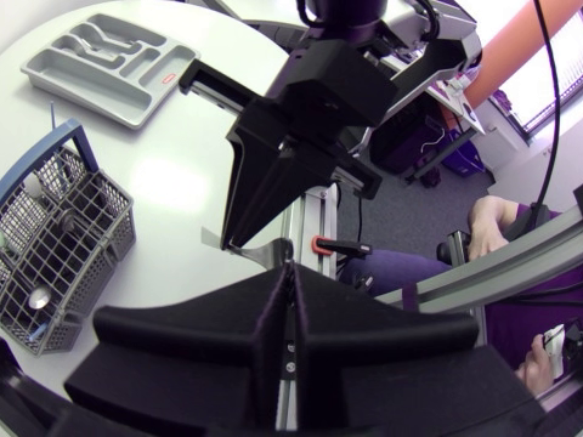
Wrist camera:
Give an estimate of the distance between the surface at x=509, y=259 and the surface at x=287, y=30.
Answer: approx 2.253 m
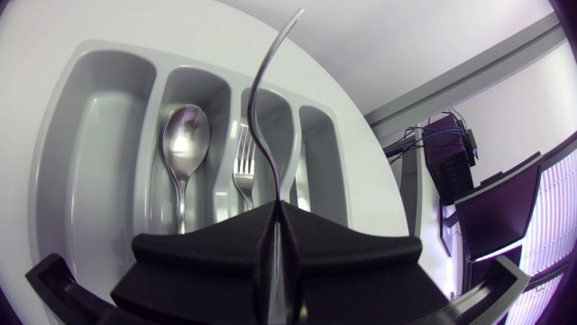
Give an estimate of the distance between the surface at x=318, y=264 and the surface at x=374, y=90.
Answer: approx 0.815 m
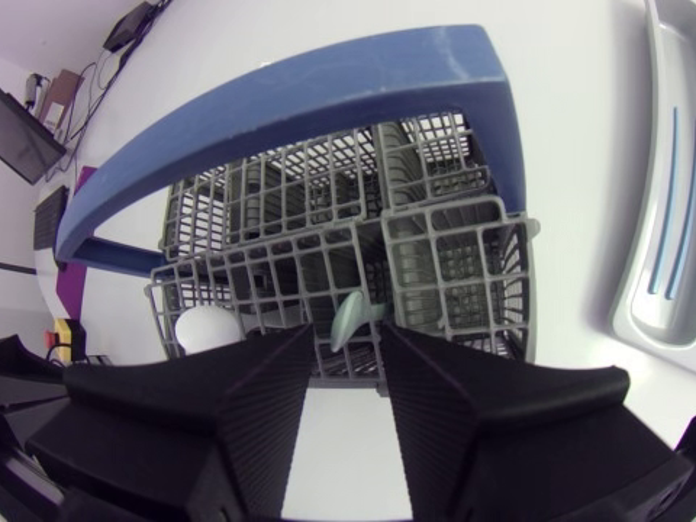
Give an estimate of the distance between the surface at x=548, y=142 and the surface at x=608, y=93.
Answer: approx 0.089 m
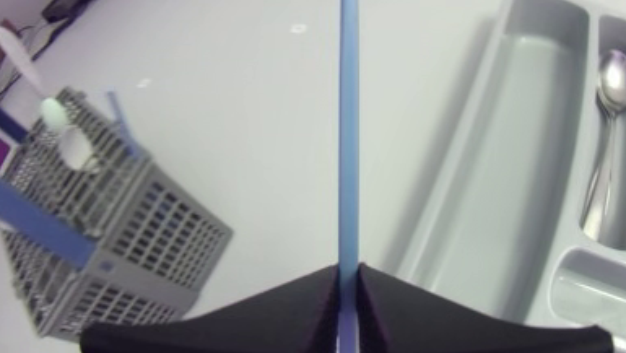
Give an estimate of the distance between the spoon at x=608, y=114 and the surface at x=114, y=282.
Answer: approx 0.403 m
